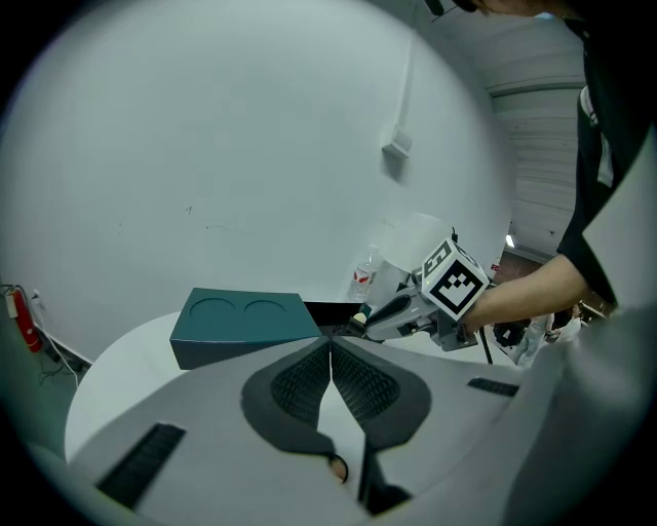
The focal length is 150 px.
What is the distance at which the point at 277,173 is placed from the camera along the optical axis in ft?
1.154

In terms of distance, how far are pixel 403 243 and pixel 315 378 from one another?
0.418 metres

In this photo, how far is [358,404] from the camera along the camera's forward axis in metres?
0.072

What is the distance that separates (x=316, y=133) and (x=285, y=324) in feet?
1.540

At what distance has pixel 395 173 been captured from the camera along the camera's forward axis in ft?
1.500

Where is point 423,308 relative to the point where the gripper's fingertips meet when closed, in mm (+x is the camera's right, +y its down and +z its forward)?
(122, 9, 76)

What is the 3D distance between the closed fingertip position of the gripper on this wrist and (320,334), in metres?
0.174

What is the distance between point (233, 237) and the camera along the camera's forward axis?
14.43 inches

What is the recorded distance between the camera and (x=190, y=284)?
0.355 meters

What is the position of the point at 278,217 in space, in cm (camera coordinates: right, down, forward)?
(-12.9, -12.1, 39.0)

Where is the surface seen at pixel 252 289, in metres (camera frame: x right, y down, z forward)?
(-0.222, 0.077, 0.426)

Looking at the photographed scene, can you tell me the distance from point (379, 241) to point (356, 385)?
49.7 centimetres

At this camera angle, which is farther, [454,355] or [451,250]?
[454,355]

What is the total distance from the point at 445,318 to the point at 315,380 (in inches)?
7.09

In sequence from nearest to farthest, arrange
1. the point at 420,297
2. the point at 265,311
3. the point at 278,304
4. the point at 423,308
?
the point at 423,308 < the point at 420,297 < the point at 265,311 < the point at 278,304

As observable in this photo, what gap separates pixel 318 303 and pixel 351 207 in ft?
0.976

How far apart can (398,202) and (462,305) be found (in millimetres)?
447

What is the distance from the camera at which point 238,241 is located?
1.227 feet

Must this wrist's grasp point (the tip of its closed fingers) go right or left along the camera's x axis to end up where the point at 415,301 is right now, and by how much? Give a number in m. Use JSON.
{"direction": "right", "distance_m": 0.124}

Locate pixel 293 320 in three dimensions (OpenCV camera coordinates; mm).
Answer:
(-66, 110, 284)

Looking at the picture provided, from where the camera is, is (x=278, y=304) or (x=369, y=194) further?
(x=369, y=194)

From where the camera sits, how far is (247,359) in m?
0.072

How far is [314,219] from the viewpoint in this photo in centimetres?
42.3

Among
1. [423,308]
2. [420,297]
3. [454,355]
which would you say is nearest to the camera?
[423,308]

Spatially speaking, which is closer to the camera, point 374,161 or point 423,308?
point 423,308

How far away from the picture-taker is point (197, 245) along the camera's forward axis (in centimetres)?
33.7

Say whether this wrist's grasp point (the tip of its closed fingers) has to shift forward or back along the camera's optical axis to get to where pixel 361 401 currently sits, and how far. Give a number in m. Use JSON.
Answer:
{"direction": "back", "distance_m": 0.040}
